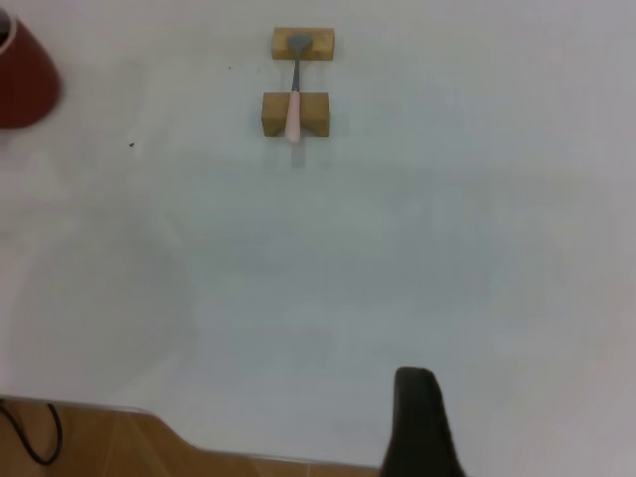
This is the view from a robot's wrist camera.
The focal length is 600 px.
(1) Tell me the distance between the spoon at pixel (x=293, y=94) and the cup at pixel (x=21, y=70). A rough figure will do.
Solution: Approximately 10 inches.
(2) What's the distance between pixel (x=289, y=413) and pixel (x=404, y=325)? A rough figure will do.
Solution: Approximately 5 inches.
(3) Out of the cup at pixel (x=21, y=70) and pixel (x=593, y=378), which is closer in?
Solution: Pixel (x=593, y=378).
